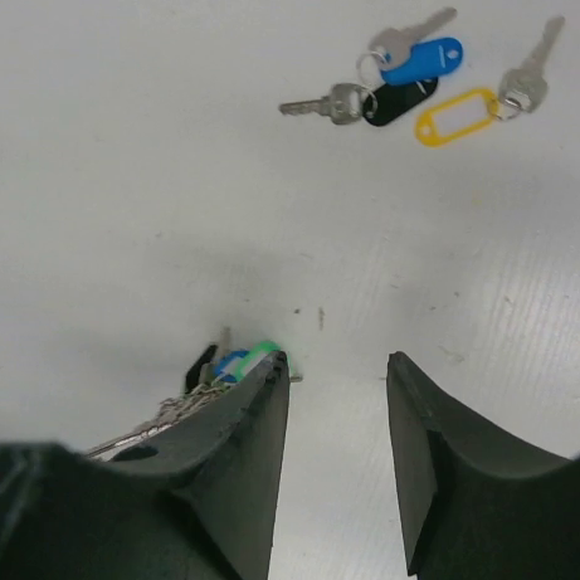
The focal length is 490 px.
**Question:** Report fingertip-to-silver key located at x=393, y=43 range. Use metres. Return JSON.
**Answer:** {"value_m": 0.221}

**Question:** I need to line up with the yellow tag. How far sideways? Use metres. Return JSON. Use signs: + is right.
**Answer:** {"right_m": 0.052}

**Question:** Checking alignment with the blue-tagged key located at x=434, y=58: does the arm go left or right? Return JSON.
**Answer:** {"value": "right"}

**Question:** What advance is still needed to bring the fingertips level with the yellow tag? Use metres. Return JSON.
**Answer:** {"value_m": 0.184}

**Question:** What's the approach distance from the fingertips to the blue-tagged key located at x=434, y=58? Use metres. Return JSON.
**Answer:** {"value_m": 0.206}

